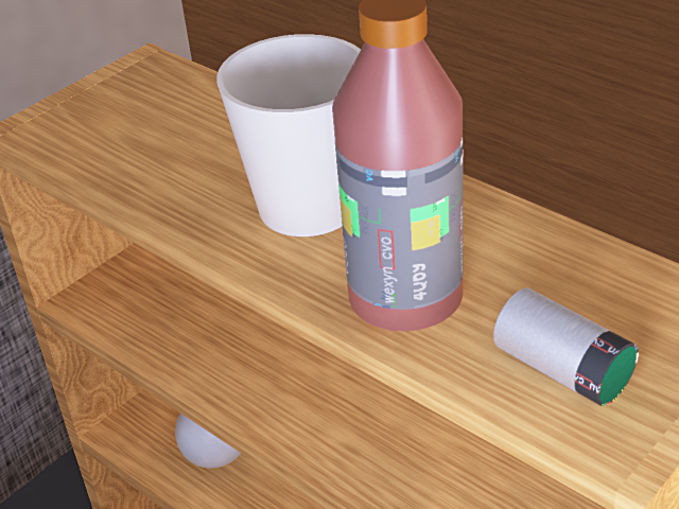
- farthest of the bottle at [400, 173] and the spot at [108, 480]: the spot at [108, 480]
- measured depth of the cup at [289, 138]: 59.7 centimeters
- distance camera to the battery at [566, 346]: 52.5 centimeters
- more distant of the spot at [261, 456] / the spot at [648, 421]: the spot at [261, 456]
- measured depth of the spot at [619, 376]: 52.7 centimeters
- sensor-to-spot at [153, 28] distance: 208.0 centimeters
- the spot at [158, 365] depth (from camera): 78.3 centimeters
